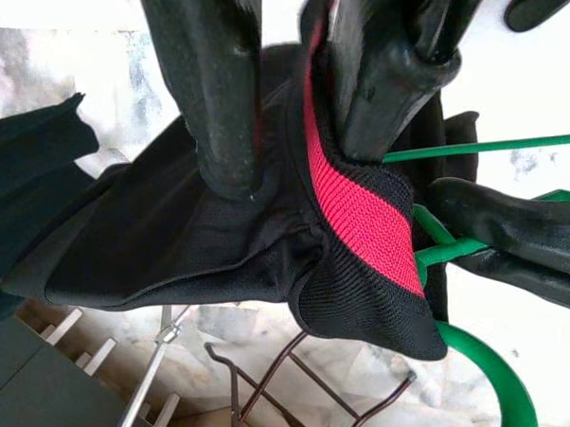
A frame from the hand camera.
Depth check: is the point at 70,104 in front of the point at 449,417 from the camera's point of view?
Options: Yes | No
Yes
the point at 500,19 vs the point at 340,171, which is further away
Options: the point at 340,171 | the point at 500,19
the point at 500,19
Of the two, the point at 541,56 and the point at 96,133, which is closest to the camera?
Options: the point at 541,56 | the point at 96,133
the point at 541,56
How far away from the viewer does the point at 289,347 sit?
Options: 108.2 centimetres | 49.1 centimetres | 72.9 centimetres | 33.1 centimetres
108.2 centimetres
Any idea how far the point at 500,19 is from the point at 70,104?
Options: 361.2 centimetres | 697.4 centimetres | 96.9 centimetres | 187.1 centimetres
96.9 centimetres
